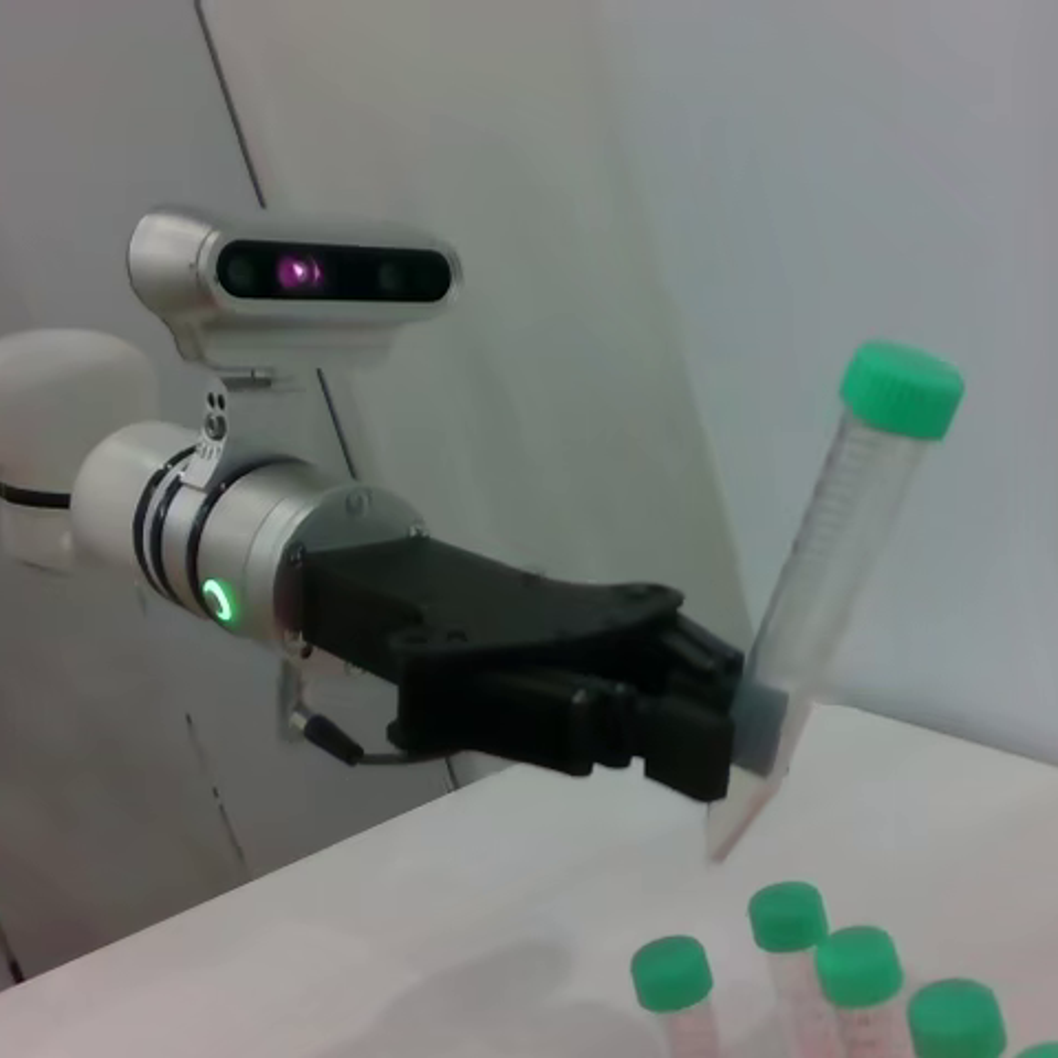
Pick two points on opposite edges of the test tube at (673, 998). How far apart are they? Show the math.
True size ≈ 2.0 cm
Opposite edges: (640, 1001), (708, 995)
Apparent size = √((708 − 640)² + (1001 − 995)²) = 68 px
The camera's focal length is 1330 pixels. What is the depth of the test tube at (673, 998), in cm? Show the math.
Distance from the camera = focal length × true size / apparent size = 1330 × 2.0 / 68 = 39.1 cm
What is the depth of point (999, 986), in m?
0.520
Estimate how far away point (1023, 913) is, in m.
0.564
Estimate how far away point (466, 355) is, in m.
1.447
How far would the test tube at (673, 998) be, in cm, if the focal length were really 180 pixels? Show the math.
Distance from the camera = focal length × true size / apparent size = 180 × 2.0 / 68 = 5.3 cm
